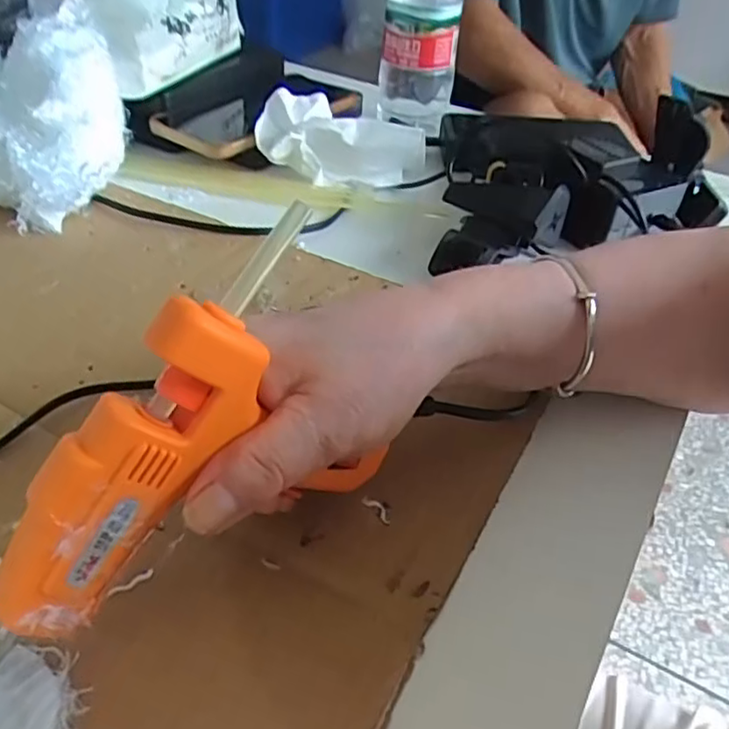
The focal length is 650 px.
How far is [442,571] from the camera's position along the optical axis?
248mm

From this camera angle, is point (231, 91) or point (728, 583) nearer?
point (231, 91)

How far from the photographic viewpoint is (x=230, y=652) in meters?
0.218

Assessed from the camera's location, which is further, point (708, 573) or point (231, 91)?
point (708, 573)

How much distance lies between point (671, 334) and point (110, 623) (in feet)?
0.833

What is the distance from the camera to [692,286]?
0.947ft

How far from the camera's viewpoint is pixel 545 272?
0.894 feet

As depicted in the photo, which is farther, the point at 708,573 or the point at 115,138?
the point at 708,573

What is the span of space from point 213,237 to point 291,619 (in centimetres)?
26.4

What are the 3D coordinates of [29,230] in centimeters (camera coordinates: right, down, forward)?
(-21.5, -8.6, 41.5)

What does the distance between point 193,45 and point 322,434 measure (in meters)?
0.422

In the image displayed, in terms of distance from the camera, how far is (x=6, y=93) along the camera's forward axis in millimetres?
409

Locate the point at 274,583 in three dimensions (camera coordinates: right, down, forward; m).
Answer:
(-0.033, 0.081, 0.238)

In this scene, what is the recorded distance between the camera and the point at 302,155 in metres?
0.482

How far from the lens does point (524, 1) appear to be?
3.499 feet

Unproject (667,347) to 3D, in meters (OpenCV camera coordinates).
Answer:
(0.135, -0.008, 0.288)

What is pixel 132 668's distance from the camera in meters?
0.209

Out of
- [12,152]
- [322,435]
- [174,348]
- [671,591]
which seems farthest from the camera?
[671,591]

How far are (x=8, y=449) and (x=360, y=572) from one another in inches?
6.32

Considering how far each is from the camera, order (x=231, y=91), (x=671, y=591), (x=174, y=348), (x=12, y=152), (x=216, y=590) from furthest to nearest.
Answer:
(x=671, y=591) > (x=231, y=91) > (x=12, y=152) > (x=216, y=590) > (x=174, y=348)

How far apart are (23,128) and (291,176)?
18.1 cm

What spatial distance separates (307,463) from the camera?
208mm

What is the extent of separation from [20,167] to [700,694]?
3.699 feet
